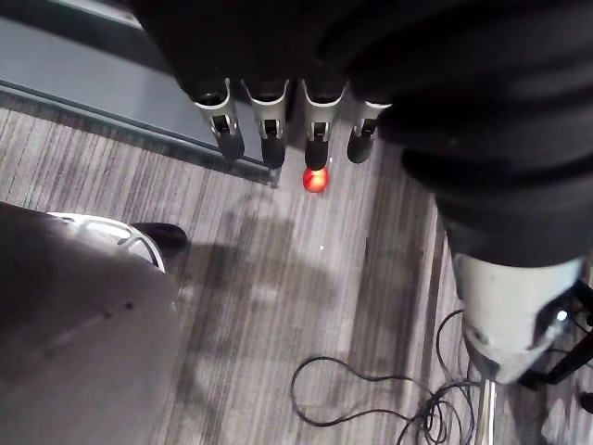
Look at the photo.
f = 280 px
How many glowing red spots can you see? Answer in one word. One
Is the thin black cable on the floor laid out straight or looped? Looped and tangled
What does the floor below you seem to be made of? It looks like streaky grey carpet or wood-effect flooring.
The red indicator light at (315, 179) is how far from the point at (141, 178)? The distance separating the point at (141, 178) and the red indicator light at (315, 179) is roughly 33.5 cm.
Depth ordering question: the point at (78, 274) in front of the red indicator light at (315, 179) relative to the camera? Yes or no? yes
